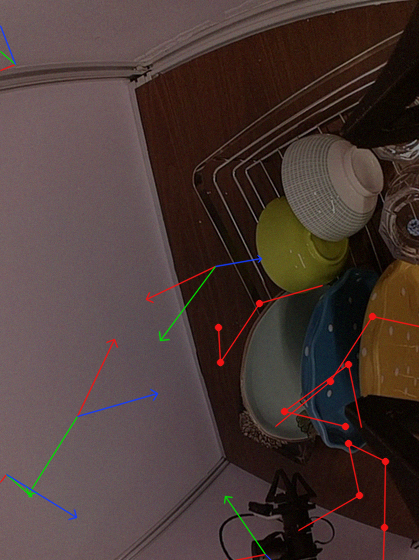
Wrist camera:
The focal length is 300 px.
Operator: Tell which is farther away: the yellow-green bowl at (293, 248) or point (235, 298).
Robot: Point (235, 298).
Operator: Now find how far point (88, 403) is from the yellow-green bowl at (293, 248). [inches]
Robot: 19.7 inches.
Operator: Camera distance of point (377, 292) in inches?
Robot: 8.2 inches.
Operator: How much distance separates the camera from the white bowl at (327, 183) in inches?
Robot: 9.0 inches.
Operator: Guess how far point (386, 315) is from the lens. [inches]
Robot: 7.7 inches.
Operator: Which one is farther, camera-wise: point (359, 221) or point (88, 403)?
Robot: Point (88, 403).
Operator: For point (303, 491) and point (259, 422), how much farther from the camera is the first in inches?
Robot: 10.0 inches.
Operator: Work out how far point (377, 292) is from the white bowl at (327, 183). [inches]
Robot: 3.9 inches.
